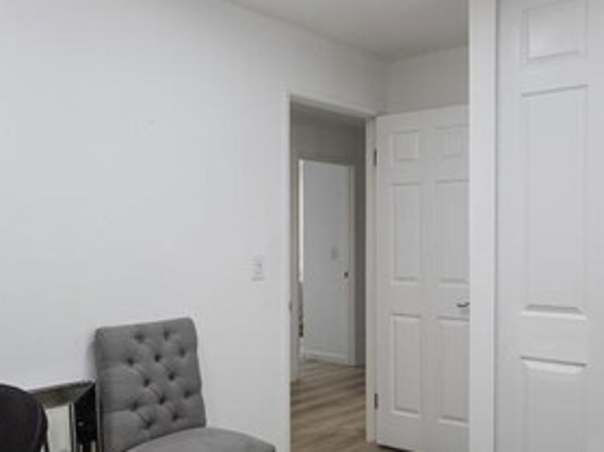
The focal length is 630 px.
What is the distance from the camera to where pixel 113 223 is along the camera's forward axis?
2762mm

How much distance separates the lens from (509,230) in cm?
267

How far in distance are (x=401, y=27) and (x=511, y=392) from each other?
204 cm

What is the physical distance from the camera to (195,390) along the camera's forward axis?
2.85 m

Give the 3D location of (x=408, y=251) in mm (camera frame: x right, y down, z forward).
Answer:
(678, 166, 3850)

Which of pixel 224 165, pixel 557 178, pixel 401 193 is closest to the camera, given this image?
pixel 557 178

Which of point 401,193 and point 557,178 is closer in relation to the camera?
point 557,178

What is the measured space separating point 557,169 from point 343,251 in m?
3.99

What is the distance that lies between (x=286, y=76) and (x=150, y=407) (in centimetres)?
182

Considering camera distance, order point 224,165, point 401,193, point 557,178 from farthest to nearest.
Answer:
point 401,193, point 224,165, point 557,178

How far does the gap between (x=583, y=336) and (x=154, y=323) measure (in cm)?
183

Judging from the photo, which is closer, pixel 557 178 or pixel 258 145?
pixel 557 178

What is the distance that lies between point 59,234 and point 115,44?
0.83 metres

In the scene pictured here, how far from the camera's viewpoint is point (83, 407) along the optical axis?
262cm

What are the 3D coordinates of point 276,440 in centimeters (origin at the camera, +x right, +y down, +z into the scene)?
(-12, 114, 332)

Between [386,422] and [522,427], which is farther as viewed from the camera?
[386,422]

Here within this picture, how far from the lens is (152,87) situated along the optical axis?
2907 mm

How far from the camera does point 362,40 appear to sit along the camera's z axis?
3.69 metres

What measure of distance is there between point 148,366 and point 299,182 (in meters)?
4.11

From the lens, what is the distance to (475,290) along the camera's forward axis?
279 cm

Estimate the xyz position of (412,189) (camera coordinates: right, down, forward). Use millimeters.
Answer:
(699, -224, 3822)

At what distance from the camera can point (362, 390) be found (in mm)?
5445

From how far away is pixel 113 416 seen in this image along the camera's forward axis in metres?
2.61
